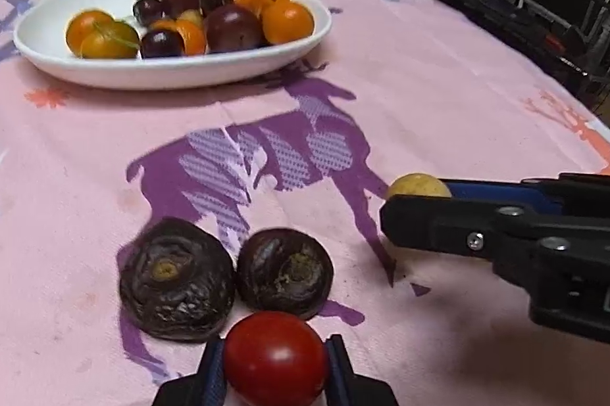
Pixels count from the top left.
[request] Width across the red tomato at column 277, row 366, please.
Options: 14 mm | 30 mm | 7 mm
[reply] 30 mm
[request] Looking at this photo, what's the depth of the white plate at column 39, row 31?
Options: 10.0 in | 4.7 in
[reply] 10.0 in
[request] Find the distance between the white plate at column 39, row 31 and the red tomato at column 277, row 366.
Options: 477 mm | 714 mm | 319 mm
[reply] 319 mm
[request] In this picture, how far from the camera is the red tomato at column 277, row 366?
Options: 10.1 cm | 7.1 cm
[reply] 10.1 cm
